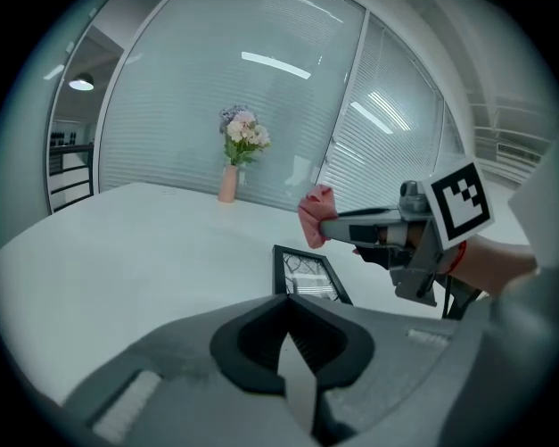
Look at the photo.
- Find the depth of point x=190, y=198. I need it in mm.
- About 382 millimetres.
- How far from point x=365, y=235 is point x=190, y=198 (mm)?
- About 463 millimetres.
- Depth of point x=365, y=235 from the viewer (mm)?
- About 129 millimetres.
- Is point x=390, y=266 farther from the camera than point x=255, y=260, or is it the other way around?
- Point x=255, y=260.
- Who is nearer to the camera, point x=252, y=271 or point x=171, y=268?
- Point x=171, y=268.
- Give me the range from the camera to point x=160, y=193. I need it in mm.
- About 346 millimetres.
